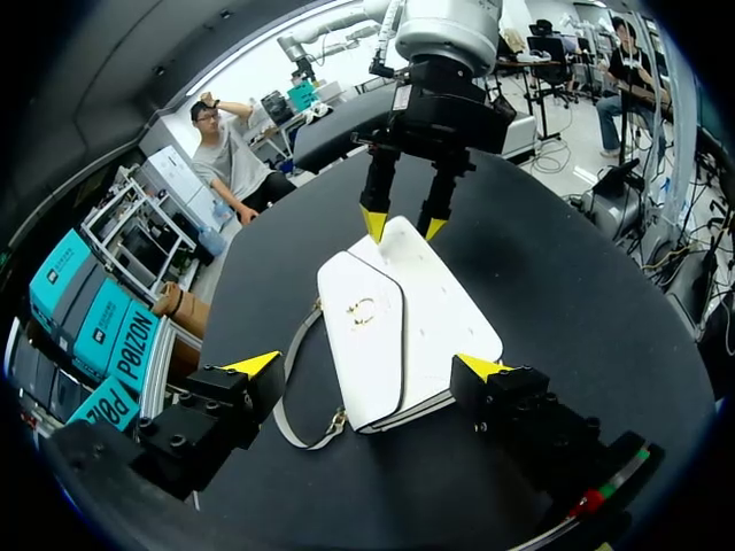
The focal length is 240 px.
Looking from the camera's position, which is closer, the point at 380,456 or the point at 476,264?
the point at 380,456

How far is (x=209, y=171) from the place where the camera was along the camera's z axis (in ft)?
3.841

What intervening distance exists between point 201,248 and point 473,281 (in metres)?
3.880

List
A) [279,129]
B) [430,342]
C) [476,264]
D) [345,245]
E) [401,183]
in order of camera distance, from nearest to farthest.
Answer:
[430,342]
[476,264]
[345,245]
[401,183]
[279,129]

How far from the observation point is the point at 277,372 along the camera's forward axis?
0.101 m

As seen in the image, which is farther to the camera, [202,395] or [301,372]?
[301,372]

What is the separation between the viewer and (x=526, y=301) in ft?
0.683

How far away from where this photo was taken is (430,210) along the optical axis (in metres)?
0.247

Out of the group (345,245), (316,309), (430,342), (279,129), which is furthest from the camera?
(279,129)

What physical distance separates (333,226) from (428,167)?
0.225 m

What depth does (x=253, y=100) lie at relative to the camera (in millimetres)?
3510

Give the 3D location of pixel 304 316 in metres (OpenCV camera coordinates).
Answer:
(-0.089, 0.061, 0.339)

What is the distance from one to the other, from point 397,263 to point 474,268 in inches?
3.77

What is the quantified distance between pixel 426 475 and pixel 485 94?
1.110 feet

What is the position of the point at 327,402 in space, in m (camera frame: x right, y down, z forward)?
(-0.043, 0.142, 0.239)

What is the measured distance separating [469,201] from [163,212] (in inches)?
156.60

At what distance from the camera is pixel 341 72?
11.395 ft

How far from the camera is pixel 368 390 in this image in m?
0.175

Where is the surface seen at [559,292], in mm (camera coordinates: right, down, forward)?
(199, 19, 193)

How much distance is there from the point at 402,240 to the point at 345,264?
71 mm

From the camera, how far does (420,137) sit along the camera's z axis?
0.185m

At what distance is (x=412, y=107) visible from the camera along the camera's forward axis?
0.521 ft

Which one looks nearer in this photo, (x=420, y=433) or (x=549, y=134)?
(x=420, y=433)
